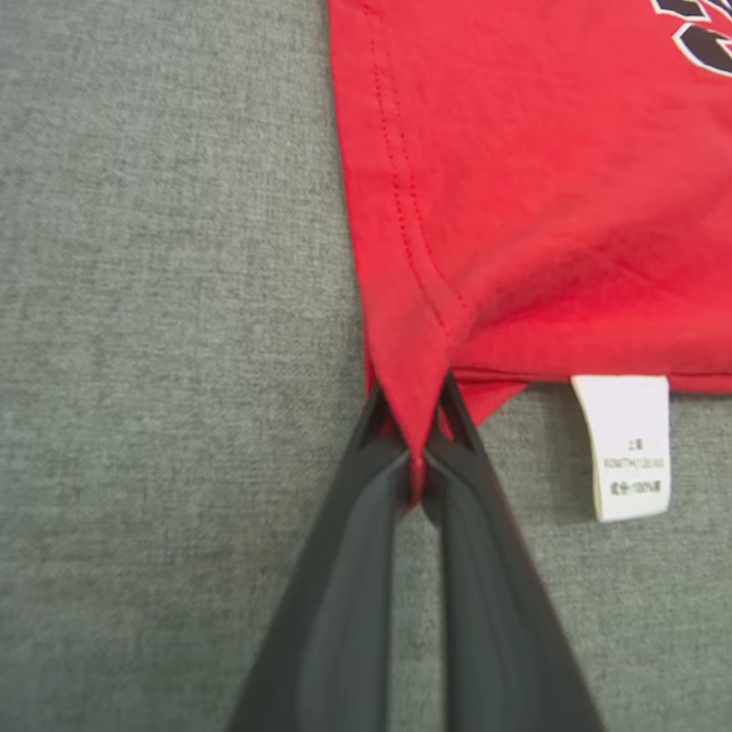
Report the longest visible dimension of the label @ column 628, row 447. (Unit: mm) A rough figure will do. ~32 millimeters
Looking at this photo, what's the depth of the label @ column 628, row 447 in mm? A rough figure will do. ~107 millimeters
